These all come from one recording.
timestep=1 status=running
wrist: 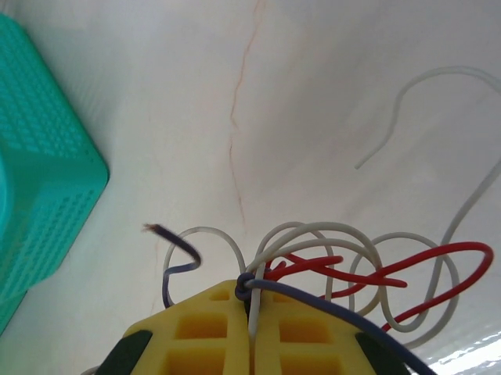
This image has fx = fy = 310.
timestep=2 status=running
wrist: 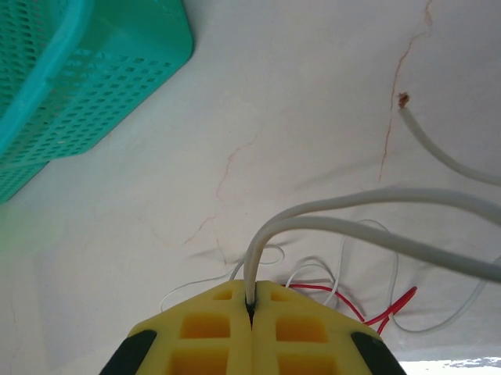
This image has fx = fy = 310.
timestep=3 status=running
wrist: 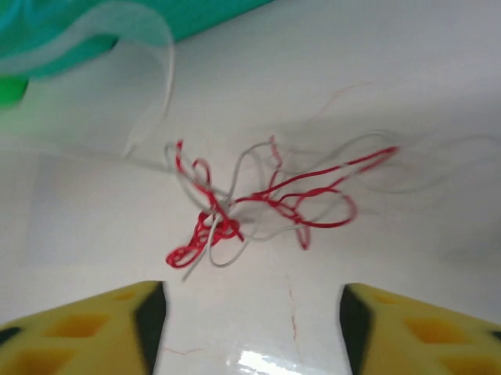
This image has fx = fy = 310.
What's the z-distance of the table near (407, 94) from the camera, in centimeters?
17.0 centimetres
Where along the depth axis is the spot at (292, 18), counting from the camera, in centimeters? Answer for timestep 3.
22.4 centimetres
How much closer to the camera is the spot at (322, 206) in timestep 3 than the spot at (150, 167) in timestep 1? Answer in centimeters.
9.4 centimetres
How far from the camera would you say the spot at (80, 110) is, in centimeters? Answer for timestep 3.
38.2 centimetres
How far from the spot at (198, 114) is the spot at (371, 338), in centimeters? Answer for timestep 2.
20.8 centimetres
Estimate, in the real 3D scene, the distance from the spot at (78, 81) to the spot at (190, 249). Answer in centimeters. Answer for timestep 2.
14.2 centimetres
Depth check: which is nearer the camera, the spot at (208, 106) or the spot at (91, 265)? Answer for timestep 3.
The spot at (208, 106)
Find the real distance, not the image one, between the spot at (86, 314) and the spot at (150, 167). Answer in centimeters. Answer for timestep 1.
21.2 centimetres
